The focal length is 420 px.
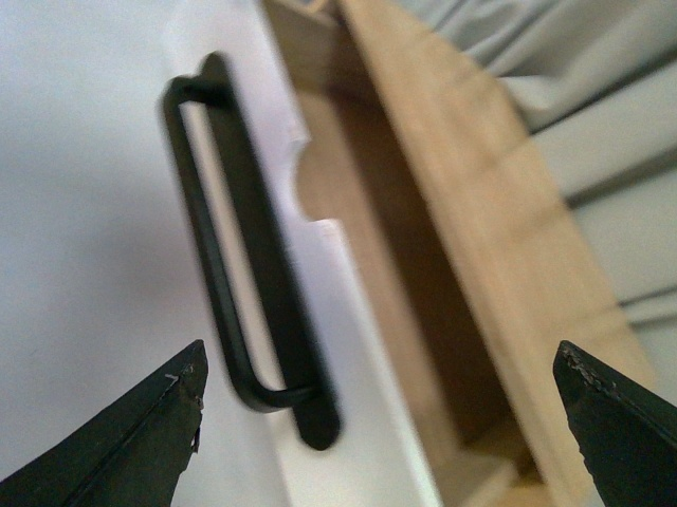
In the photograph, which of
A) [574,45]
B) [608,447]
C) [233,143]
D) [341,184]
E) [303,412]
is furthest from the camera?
[574,45]

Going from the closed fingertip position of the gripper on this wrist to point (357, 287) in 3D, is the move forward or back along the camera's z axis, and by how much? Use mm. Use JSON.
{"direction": "forward", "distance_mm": 68}

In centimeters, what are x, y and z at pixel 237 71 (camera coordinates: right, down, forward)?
(-5.1, -9.4, 21.1)

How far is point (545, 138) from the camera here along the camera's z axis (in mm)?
452

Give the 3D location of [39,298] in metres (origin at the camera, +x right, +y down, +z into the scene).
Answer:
(-0.191, 0.025, 0.265)

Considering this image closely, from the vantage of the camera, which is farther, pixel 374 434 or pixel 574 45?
pixel 574 45

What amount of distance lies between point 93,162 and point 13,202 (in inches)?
2.70

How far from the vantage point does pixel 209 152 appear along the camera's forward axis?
220 mm

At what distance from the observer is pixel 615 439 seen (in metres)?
0.080

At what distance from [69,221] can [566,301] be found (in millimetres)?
362

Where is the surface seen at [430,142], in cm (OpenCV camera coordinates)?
(5.5, -7.0, 25.3)

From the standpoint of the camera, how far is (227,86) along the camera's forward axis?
8.23 inches

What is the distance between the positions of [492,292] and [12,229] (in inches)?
11.81

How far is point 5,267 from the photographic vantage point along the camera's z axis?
0.260 metres

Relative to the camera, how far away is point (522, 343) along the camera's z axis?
0.219 m

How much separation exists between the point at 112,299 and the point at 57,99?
0.173m

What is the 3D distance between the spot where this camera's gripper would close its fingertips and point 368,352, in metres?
0.060

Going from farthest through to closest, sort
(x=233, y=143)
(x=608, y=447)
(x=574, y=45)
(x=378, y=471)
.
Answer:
(x=574, y=45)
(x=233, y=143)
(x=378, y=471)
(x=608, y=447)

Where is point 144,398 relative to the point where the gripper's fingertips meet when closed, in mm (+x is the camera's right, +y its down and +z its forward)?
(-45, 4, -21)

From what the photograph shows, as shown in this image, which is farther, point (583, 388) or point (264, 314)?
point (264, 314)

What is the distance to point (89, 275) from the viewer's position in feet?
0.958

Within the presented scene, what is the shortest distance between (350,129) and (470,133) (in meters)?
0.101

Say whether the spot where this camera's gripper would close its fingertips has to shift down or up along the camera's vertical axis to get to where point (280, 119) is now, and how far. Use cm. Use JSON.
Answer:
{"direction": "up", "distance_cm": 8.5}

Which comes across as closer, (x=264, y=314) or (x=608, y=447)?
(x=608, y=447)

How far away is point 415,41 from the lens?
1.069 ft

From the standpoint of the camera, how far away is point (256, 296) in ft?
0.645

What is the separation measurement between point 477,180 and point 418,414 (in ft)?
0.517
